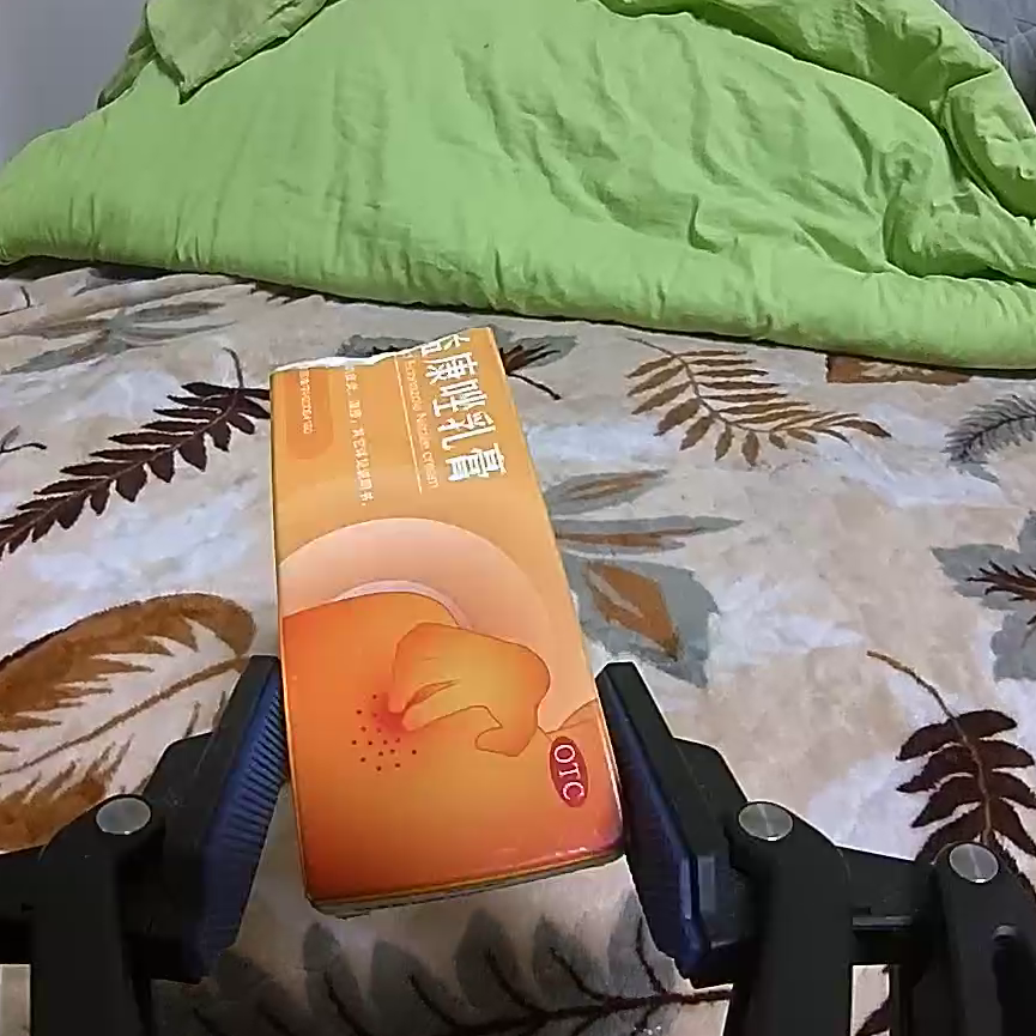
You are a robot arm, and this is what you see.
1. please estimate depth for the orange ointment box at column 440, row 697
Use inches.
about 4 in
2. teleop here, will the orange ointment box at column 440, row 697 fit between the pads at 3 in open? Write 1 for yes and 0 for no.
1
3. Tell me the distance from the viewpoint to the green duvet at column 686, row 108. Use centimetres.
about 55 cm
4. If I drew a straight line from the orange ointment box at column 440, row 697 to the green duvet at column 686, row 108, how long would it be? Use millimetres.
about 608 mm
